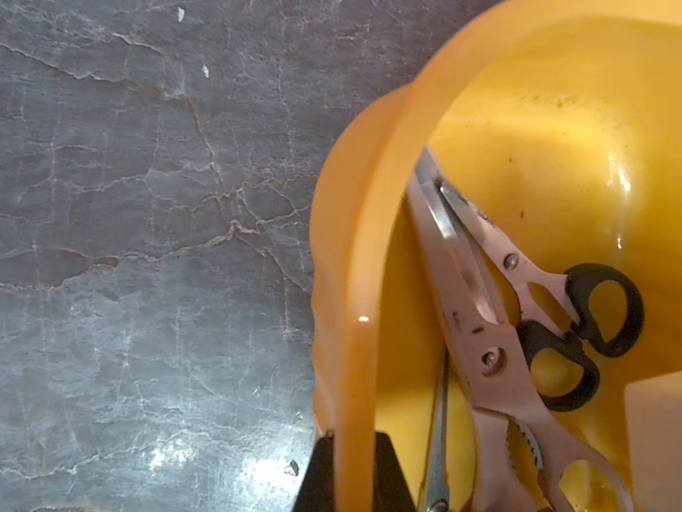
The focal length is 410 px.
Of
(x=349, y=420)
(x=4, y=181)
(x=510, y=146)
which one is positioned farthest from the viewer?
(x=4, y=181)

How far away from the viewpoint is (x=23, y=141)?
0.19 meters

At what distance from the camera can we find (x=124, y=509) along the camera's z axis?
0.640 feet

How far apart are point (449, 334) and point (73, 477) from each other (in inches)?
6.98

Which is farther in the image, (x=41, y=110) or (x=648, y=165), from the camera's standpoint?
(x=41, y=110)

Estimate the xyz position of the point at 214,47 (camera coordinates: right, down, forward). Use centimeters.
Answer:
(-6.3, -9.7, 19.7)

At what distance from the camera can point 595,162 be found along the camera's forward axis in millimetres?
163

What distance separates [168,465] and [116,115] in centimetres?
15.5

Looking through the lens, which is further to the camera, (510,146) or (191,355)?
(191,355)

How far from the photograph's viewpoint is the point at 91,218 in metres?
0.19

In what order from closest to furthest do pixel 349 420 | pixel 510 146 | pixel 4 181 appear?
pixel 349 420 < pixel 510 146 < pixel 4 181

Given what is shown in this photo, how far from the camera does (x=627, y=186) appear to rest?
0.17 metres

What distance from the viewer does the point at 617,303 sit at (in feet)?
0.58

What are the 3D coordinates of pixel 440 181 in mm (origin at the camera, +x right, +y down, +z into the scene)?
(36, -26, 147)

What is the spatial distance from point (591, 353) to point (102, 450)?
223 millimetres

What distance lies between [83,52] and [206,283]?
120 mm

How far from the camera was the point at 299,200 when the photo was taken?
0.20 metres

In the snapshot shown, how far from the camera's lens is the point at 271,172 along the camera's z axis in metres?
0.20

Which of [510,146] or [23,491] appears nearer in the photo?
[510,146]

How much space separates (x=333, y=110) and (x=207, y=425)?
0.15 m

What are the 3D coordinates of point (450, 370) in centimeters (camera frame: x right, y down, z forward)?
(4.3, 4.2, 16.3)

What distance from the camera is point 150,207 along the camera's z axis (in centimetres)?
19.6

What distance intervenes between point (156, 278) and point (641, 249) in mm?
218
